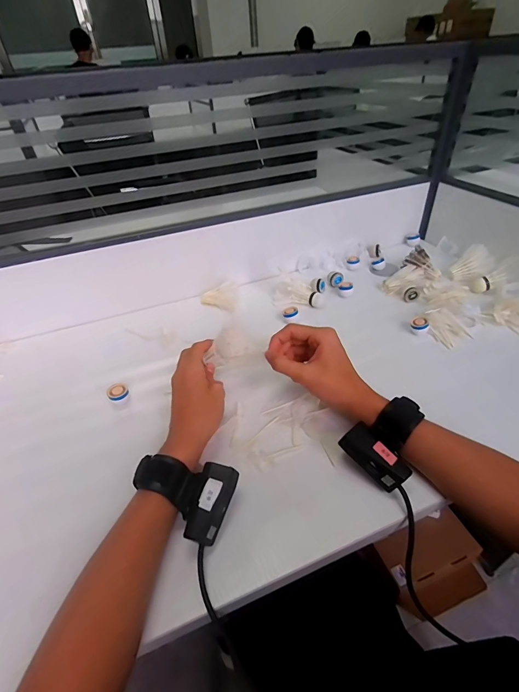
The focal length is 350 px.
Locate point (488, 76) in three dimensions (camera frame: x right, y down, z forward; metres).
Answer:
(0.473, -0.557, 0.720)

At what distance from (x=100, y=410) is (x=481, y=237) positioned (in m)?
0.769

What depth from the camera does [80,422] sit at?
18.60 inches

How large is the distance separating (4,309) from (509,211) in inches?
36.07

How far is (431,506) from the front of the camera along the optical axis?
0.350 meters

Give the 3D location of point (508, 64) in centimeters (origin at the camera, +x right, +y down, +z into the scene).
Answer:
(48.3, -54.5, 67.5)

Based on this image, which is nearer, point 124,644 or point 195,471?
point 124,644

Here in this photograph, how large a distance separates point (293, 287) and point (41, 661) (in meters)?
0.538

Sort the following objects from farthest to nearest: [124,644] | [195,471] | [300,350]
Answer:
[300,350] > [195,471] > [124,644]

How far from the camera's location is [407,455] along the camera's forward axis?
1.200 feet

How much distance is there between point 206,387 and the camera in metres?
0.404

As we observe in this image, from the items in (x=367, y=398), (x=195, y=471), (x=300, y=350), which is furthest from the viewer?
(x=300, y=350)

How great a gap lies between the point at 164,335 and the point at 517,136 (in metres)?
0.821

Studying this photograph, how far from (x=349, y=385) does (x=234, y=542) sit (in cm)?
19.9

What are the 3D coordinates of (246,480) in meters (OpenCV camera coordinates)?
(-0.014, 0.145, 0.373)

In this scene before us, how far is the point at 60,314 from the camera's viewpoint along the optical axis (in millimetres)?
684

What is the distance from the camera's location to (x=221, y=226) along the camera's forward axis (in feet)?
2.267

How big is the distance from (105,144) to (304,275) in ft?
1.572

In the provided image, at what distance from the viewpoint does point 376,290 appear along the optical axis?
2.132 ft

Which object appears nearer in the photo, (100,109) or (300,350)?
(300,350)

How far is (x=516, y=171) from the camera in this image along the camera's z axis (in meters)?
0.591

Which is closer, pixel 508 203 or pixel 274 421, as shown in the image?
pixel 274 421

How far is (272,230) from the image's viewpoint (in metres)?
0.715
